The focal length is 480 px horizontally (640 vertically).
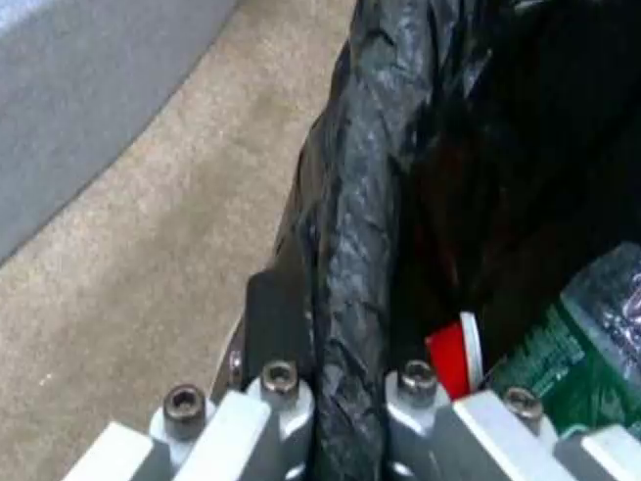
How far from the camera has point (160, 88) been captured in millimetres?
519

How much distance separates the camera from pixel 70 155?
0.433m

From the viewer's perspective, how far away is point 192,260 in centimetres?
46.8

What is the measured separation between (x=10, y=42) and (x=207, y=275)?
22.2 cm

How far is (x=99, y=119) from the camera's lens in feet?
1.463

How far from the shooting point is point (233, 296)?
46.3 centimetres

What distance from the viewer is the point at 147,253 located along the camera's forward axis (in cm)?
46.1

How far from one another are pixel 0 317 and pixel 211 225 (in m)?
0.207

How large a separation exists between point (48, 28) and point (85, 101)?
0.236 feet

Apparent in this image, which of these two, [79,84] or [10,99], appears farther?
[79,84]

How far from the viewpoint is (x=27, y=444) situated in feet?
1.198

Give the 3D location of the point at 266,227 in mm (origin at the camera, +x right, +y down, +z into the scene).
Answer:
(-57, -10, 504)

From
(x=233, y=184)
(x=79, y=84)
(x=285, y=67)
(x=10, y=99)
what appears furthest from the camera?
(x=285, y=67)

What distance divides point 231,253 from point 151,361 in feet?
0.379

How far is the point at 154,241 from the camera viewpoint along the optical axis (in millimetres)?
467

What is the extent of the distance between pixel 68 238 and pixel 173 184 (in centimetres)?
11.4

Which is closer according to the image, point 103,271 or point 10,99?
point 10,99

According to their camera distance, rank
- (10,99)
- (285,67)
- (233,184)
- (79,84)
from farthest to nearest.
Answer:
1. (285,67)
2. (233,184)
3. (79,84)
4. (10,99)

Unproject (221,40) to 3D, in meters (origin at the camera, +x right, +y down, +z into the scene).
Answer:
(-0.126, -0.190, 0.604)

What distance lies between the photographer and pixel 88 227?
1.502 ft

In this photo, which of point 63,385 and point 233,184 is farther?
point 233,184

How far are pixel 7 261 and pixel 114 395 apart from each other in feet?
0.491

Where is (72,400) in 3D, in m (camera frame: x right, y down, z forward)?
(-0.212, 0.103, 0.387)
